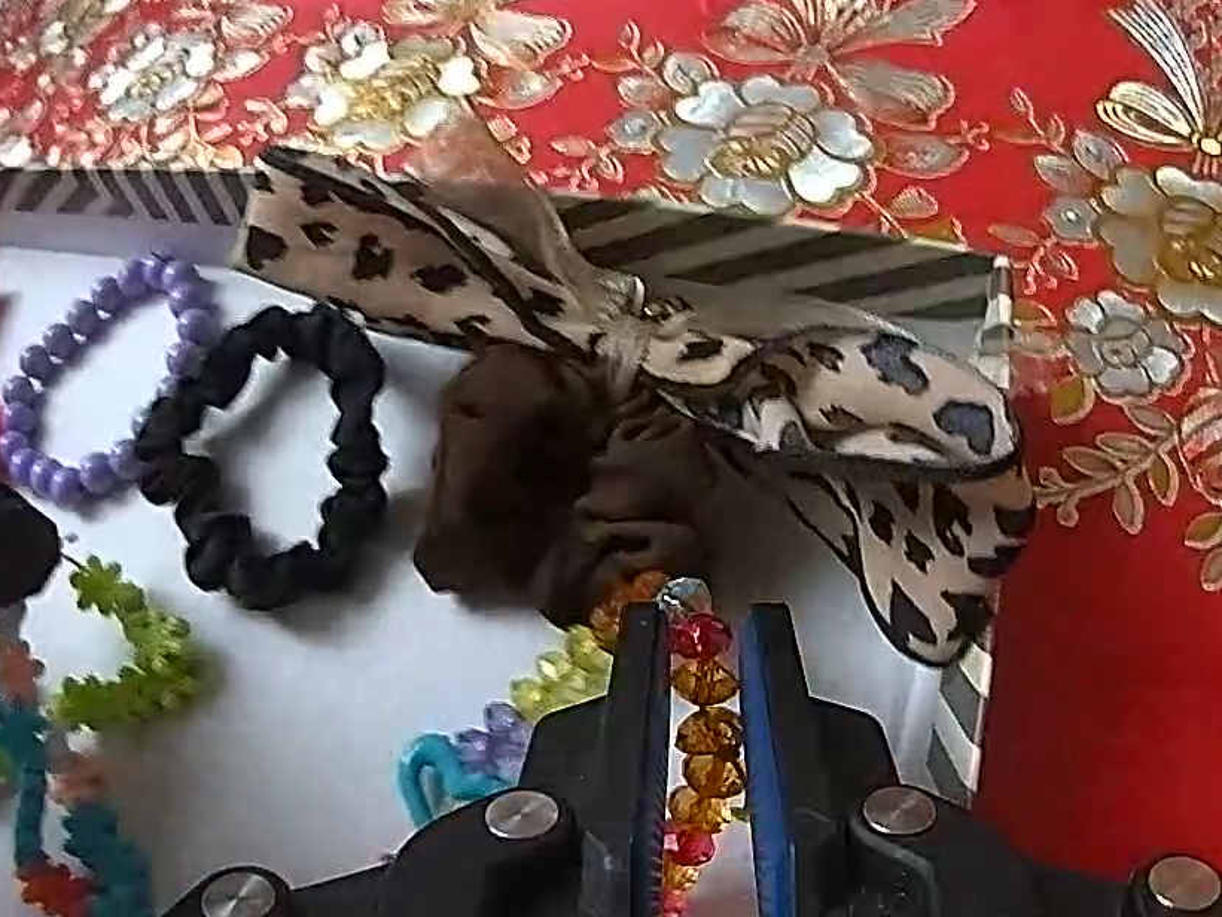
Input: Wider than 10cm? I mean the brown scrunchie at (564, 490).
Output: No
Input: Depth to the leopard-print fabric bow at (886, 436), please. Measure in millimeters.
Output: 109mm
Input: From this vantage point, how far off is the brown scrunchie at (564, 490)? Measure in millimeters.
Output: 145mm
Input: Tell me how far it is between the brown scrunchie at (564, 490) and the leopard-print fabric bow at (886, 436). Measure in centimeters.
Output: 6cm
